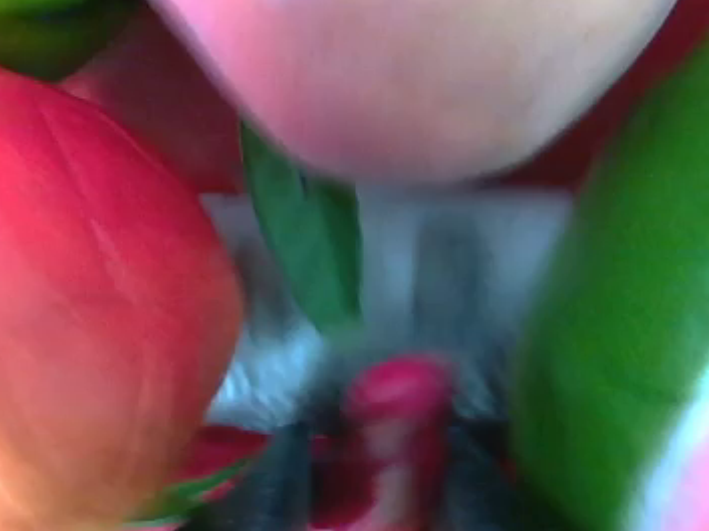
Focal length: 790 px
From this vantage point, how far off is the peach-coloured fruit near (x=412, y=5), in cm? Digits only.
8.2
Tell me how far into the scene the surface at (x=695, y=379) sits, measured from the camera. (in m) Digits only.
0.089
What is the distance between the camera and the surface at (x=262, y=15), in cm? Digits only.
8.6
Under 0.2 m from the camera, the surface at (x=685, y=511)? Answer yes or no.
yes
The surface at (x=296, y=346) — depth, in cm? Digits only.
13.5
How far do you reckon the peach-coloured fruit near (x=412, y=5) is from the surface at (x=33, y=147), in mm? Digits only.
45
